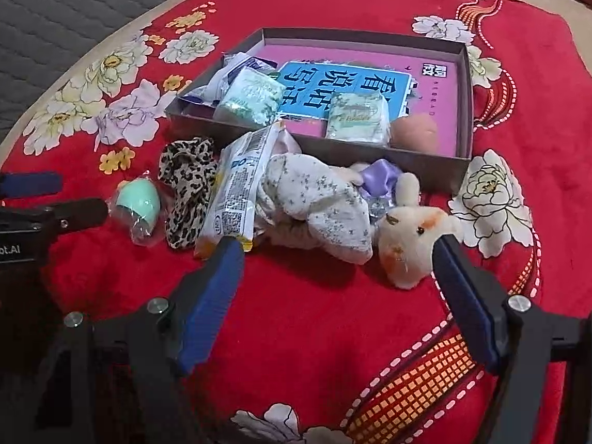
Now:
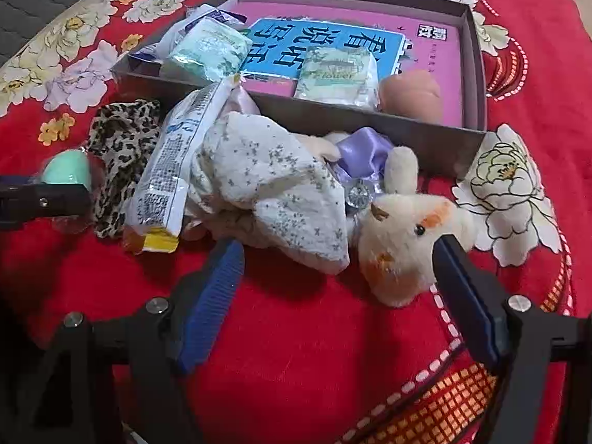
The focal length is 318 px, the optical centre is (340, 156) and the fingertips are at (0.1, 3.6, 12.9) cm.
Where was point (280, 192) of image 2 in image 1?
[325, 207]
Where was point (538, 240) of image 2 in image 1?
[511, 237]
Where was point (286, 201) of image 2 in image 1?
[329, 213]
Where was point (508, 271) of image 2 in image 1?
[489, 261]
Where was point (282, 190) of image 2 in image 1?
[326, 206]
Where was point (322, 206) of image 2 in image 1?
[354, 216]
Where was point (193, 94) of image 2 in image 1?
[247, 135]
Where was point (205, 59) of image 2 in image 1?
[251, 105]
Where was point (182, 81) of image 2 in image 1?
[234, 124]
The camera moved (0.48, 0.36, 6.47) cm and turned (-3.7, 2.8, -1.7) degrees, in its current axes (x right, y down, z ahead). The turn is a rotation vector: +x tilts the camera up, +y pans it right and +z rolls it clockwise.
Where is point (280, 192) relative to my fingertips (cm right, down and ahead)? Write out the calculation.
Same point in image 1: (325, 207)
Lens distortion: small
Corrected for the turn = (325, 207) rotated by (3.7, -2.8, 1.7) degrees = (308, 186)
Disparity in x = 308 − 280 = 28 px
Pixels from centre = 308 − 340 = -32 px
Depth = (focal length × move right − pixels from centre × move ahead) ÷ disparity = (318 × 0.48 − (-32) × 6.47) ÷ 28 = (152.64 − (-207.04)) ÷ 28 = 359.68 ÷ 28 = 12.8 cm
Right of the camera = (x − centre x) × depth ÷ focal length = (280 − 340) × 12.8 ÷ 318 = -2.4 cm
Down from the camera = (y − centre y) × depth ÷ focal length = (192 − 156) × 12.8 ÷ 318 = 1.4 cm
From the fingertips = (right, down, depth) − fingertips = (-2.4, 1.4, 12.8) − (0.1, 3.6, 12.9) = (-2.5, -2.2, -0.1) cm
Between the fingers? no
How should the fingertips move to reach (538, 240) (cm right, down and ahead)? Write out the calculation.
Same point in image 1: (511, 237)
Lens distortion: too large to triangulate
Estimated depth ≈ 13.7 cm
Right of the camera ≈ 10.2 cm
Down from the camera ≈ 4.3 cm
From the fingertips = (right, down, depth) − fingertips = (10.2, 4.3, 13.7) − (0.1, 3.6, 12.9) = (10.1, 0.7, 0.8) cm
Between the fingers? no
